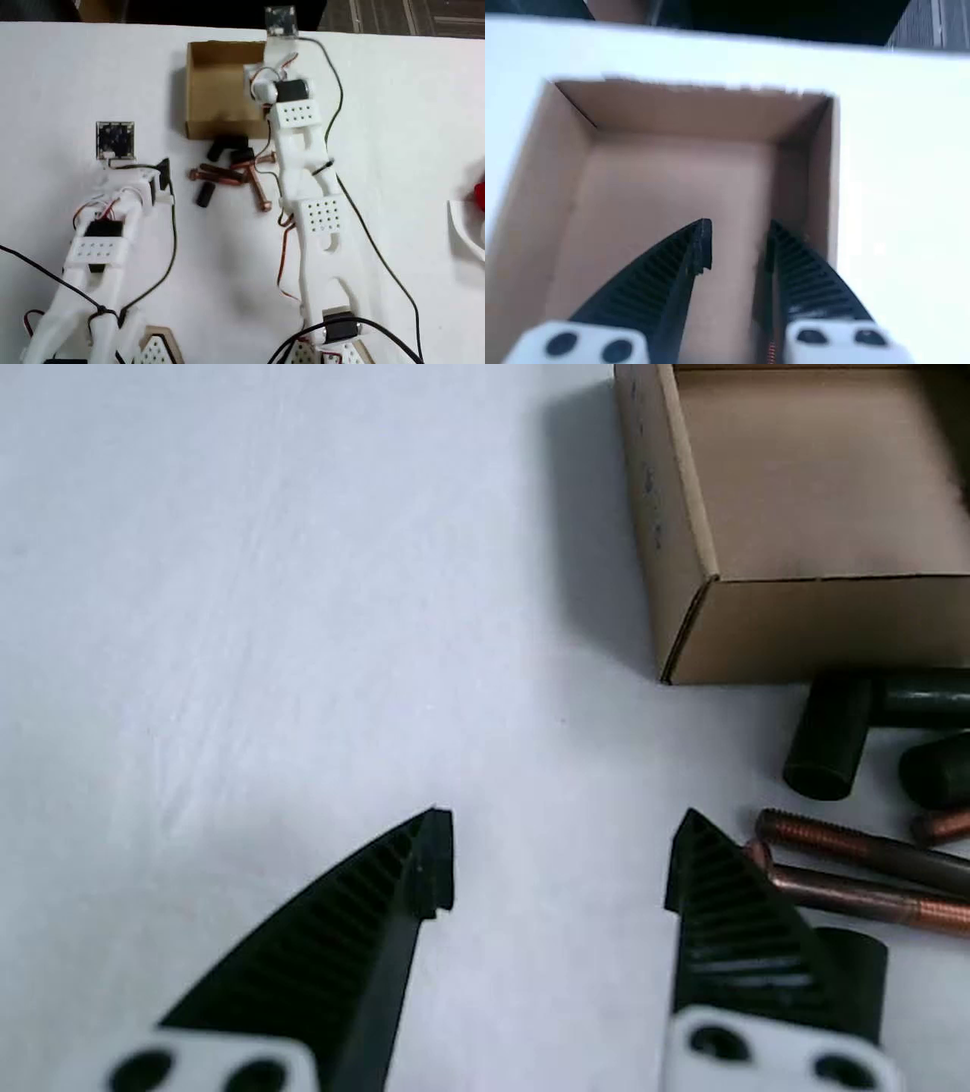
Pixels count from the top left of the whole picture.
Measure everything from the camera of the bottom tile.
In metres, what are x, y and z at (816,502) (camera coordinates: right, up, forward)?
(0.120, 0.082, 0.249)

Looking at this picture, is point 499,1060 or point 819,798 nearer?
point 499,1060

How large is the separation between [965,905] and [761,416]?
19.4 centimetres

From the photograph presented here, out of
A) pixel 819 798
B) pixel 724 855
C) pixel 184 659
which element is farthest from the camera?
pixel 184 659

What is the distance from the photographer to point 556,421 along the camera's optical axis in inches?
10.94

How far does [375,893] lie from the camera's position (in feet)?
0.349

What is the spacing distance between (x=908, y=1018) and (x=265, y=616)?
0.220 m

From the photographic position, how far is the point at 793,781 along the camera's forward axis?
0.639 ft

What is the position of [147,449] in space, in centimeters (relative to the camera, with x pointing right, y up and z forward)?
(-13.5, 11.1, 27.4)

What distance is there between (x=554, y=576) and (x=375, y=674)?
0.072 m

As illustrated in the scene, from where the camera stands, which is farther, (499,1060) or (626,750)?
(626,750)

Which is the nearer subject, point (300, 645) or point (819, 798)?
point (819, 798)

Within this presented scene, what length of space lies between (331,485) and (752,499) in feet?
0.515

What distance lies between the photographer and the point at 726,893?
0.340 feet

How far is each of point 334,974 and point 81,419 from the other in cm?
29.2

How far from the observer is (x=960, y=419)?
0.270 meters

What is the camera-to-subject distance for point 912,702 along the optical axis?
0.194m

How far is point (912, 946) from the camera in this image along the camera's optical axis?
0.178 meters

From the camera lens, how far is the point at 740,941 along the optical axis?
0.306 ft

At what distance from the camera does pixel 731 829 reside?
0.194m

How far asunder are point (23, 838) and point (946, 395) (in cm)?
36.9

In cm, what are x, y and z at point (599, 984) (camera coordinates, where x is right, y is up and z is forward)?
(2.9, -6.5, 17.4)

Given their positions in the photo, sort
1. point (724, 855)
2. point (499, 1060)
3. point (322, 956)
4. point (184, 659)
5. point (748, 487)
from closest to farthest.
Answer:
1. point (322, 956)
2. point (724, 855)
3. point (499, 1060)
4. point (184, 659)
5. point (748, 487)
